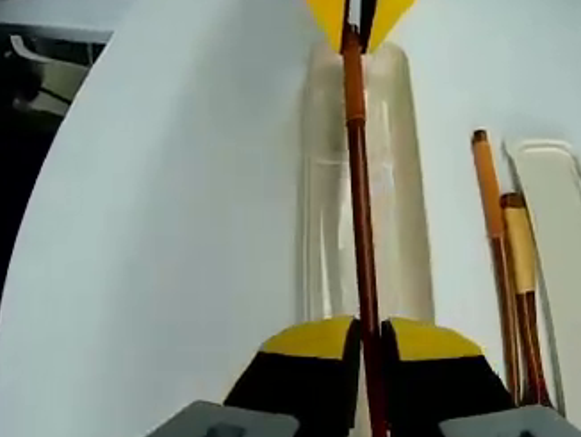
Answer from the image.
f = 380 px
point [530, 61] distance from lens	21cm.
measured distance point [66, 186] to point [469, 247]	21cm.
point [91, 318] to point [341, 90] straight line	18cm.
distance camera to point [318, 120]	19cm.
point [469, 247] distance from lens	17cm.
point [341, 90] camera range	20cm.
